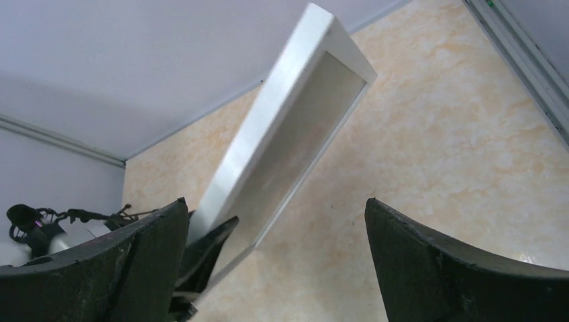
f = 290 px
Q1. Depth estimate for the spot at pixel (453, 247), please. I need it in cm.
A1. Approximately 8.4 cm.

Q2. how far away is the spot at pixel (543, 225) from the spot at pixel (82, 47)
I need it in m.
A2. Around 0.954 m.

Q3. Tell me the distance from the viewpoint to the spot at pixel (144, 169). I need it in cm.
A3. 97.5 cm from the camera.

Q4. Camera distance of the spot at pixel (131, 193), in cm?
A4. The camera is 96.6 cm from the spot at pixel (131, 193).

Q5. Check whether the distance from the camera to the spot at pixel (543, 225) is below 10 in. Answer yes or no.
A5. No.

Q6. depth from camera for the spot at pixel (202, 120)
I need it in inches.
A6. Maybe 35.4 in.

